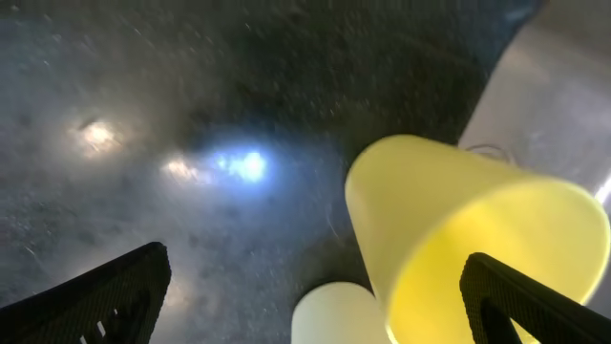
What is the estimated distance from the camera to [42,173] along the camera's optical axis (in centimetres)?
13.4

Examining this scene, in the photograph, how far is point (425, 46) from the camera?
0.487ft

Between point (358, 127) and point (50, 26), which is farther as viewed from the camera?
point (358, 127)

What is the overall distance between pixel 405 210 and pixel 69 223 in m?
0.15

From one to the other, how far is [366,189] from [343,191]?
0.03 meters

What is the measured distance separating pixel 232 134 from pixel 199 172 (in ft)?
0.08

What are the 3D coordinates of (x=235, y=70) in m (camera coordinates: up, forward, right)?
(0.045, 0.136, -0.028)

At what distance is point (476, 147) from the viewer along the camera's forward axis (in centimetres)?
17.7

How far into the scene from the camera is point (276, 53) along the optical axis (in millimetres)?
137

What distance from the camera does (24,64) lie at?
0.389ft

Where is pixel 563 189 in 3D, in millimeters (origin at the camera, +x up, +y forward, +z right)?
(-5, 96, 83)

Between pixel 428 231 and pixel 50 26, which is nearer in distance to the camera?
pixel 428 231

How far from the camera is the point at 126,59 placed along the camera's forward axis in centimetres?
12.4

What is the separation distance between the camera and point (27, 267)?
0.15 meters

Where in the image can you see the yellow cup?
(449,220)

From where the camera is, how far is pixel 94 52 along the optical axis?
12.1 centimetres

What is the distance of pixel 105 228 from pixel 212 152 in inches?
2.55

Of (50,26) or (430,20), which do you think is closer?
(50,26)
